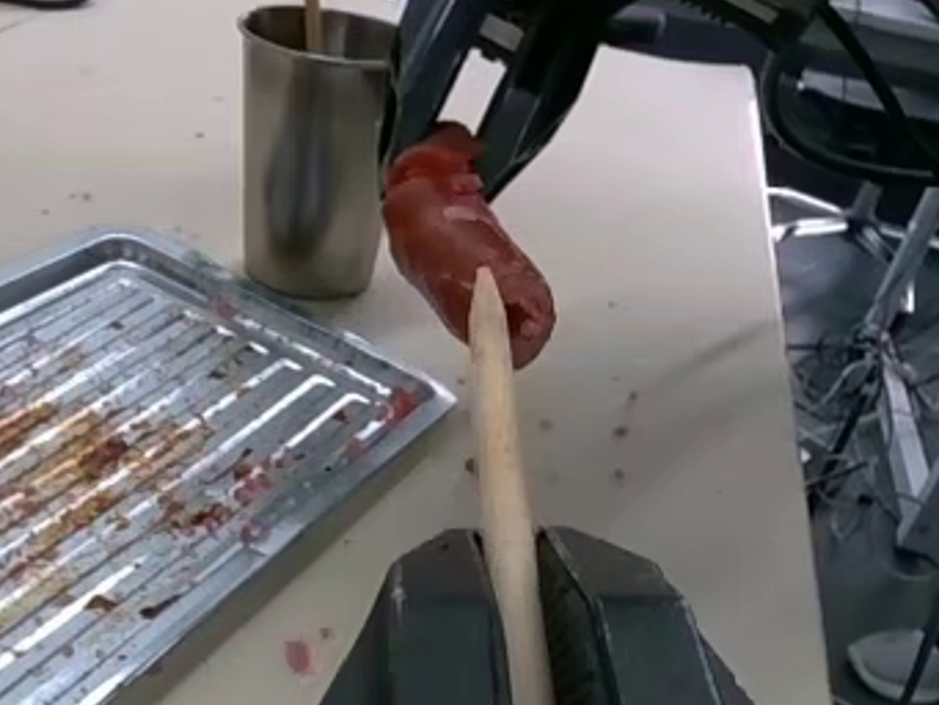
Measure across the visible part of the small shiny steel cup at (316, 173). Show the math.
Real size ≈ 8.4 cm
Edge pixels: (316, 53), (316, 296)
Apparent size = 296 - 53 = 243 px
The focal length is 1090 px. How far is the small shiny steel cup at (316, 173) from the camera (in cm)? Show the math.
Distance from the camera = focal length * real size / apparent size = 1090 * 8.4 / 243 = 37.7 cm
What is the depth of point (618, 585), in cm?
8.1
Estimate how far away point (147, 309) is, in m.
0.350
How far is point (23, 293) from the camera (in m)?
0.342
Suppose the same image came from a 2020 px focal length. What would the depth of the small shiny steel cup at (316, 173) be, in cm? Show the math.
Distance from the camera = focal length * real size / apparent size = 2020 * 8.4 / 243 = 69.8 cm
